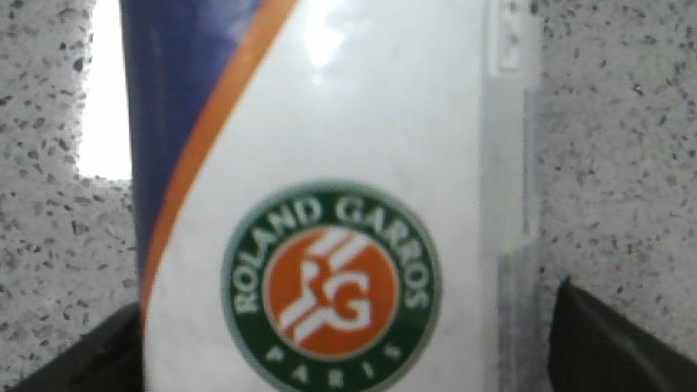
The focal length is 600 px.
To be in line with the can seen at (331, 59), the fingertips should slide 0.004 meters to the left.
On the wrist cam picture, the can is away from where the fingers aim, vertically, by 0.058 meters up.
